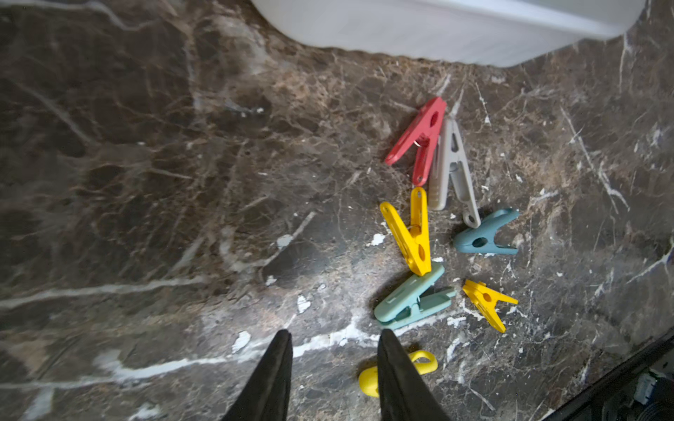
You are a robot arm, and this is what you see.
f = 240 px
Looking down the gripper's axis, the fingertips are behind the red peg @ (420,141) by 0.104 m.
Looking down the gripper's axis, the fingertips are behind the yellow clothespin @ (423,360) by 0.045 m.
Looking down the gripper's axis, the fingertips are behind the grey peg @ (453,164) by 0.105 m.
Looking down the gripper's axis, the fingertips are behind the long yellow peg @ (411,234) by 0.076 m.
Looking down the gripper's axis, the fingertips are behind the pale teal clothespin @ (411,299) by 0.053 m.
Looking down the gripper's axis, the fingertips are behind the dark teal peg @ (485,237) by 0.088 m.
